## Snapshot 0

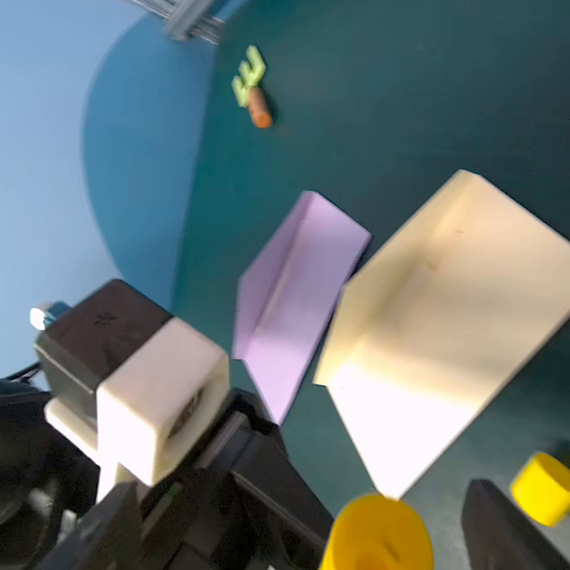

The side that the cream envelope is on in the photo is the right.
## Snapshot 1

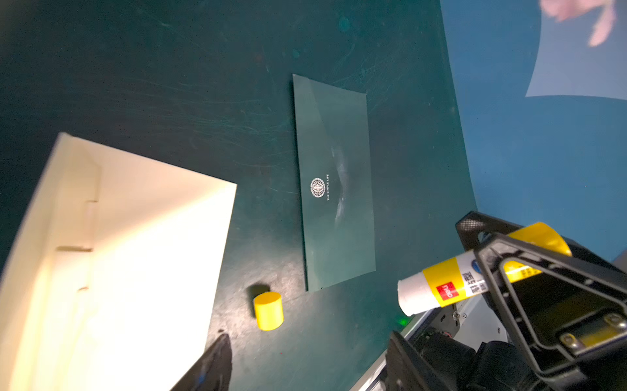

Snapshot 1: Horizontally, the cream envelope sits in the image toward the left.
